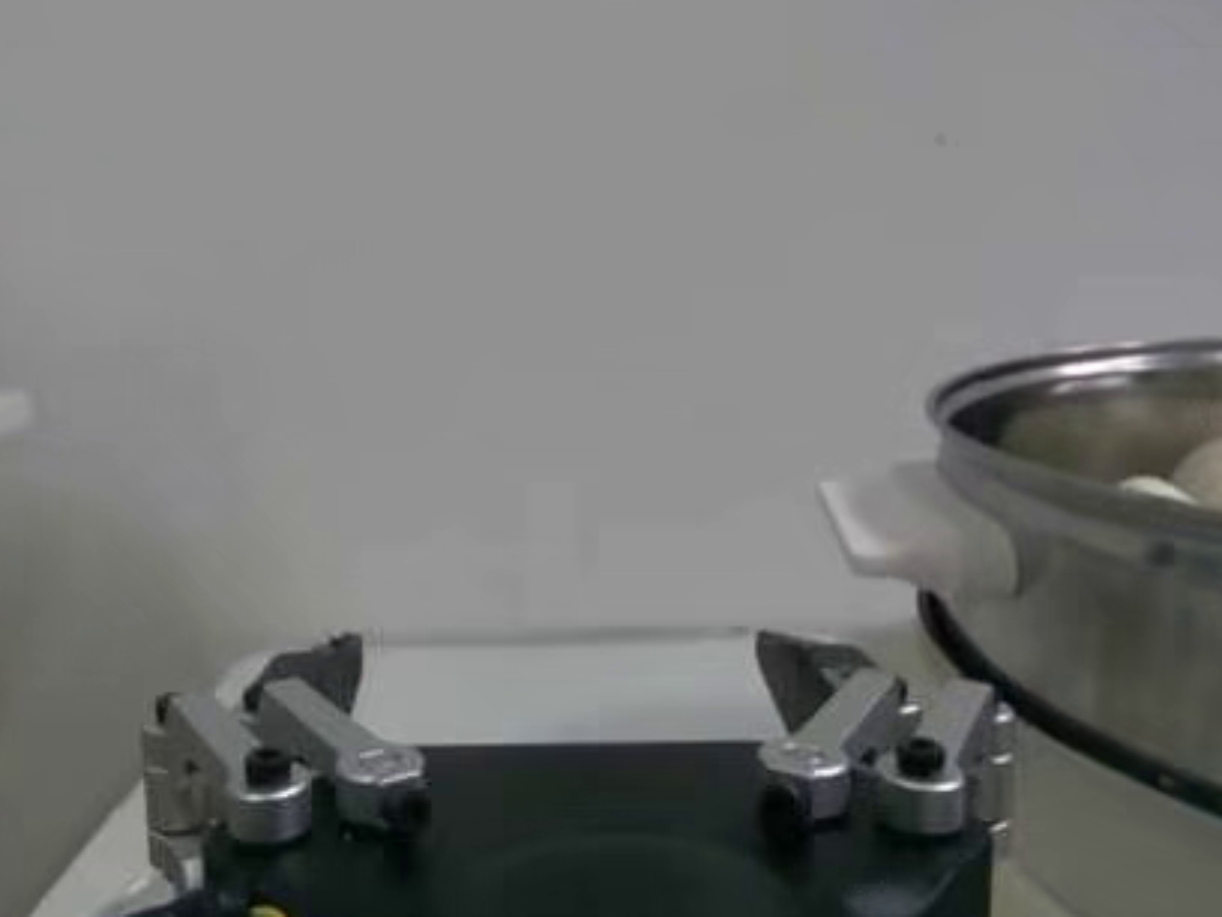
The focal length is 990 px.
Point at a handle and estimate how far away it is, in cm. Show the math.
Pixel: (912, 534)
Endpoints: (837, 530), (1004, 530)
Size in pixels = 1004 - 837 = 167 px
Real size ≈ 4.7 cm
Depth = focal length * real size / size in pixels = 990 * 4.7 / 167 = 27.9 cm
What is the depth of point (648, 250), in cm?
63.9
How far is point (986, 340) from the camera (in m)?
0.630
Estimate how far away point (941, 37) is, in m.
0.593
